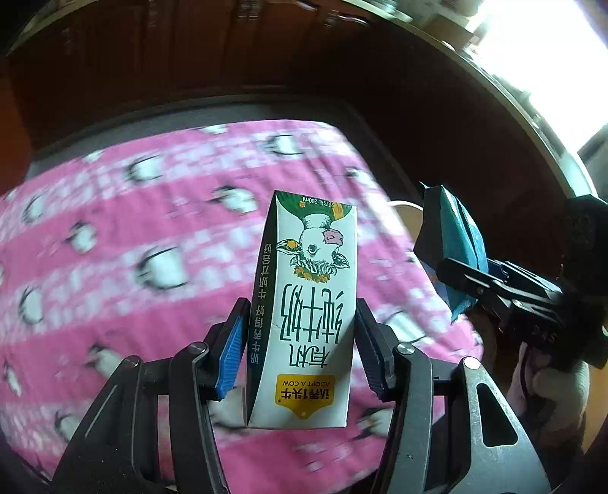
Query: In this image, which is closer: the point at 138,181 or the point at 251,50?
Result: the point at 138,181
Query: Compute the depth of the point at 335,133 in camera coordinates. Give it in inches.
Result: about 14.5 inches
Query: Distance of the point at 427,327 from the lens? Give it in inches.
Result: about 9.0 inches
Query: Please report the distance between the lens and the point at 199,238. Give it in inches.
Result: about 8.7 inches
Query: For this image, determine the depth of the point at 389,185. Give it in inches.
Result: about 46.6 inches
